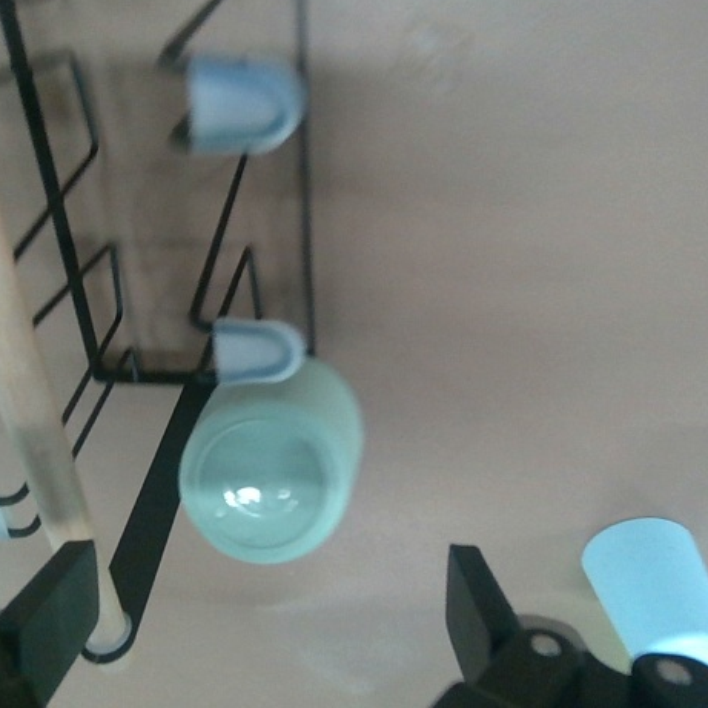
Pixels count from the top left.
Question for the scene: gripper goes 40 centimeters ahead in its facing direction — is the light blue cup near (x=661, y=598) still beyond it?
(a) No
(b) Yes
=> (a)
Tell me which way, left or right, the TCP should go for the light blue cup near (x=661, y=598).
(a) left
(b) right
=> (b)
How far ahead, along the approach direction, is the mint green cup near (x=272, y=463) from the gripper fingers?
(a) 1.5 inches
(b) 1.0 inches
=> (a)
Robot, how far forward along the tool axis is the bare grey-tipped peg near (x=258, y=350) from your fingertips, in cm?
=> 1.0 centimeters.
